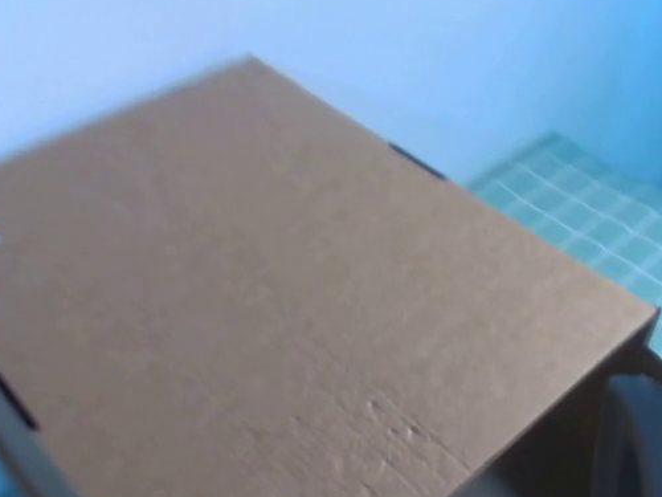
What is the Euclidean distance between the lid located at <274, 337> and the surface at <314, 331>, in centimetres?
2.0

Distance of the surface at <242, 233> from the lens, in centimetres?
45.2

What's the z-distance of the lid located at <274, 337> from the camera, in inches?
15.6

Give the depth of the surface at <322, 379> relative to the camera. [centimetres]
37.7

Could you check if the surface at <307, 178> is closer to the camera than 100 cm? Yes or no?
yes

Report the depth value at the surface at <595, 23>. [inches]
34.5

